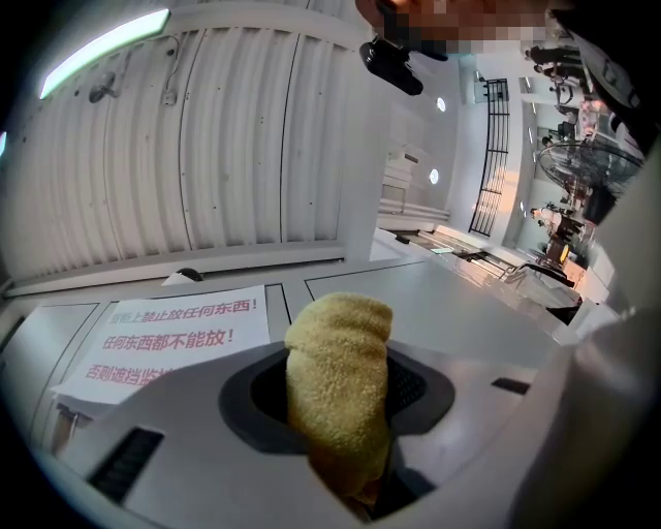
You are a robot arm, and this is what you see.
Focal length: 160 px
Of the pair the surface at (446, 181) and the surface at (262, 370), the one farther out is the surface at (446, 181).
Compared with the surface at (295, 228), the surface at (452, 188) is farther from the lens by 2.880 m.
The surface at (255, 144) is at a depth of 0.849 m.
The picture puts the surface at (314, 277) at a depth of 0.218 m.
The range from the camera to the surface at (472, 316) is 0.159 m.
